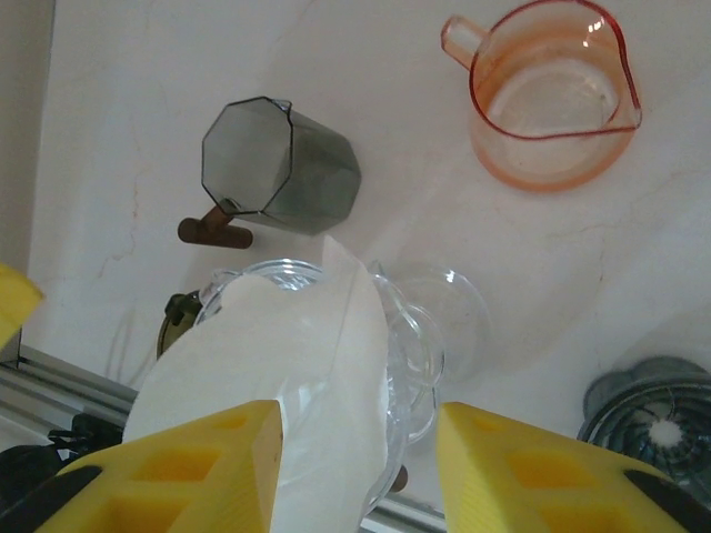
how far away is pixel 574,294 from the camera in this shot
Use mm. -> Around 293 mm
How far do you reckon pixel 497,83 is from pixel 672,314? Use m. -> Around 0.192 m
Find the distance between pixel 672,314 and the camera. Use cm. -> Around 26.9 cm
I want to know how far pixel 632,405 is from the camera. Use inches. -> Around 9.2 in
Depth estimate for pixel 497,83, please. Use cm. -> Around 31.0 cm
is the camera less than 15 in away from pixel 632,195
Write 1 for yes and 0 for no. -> 1
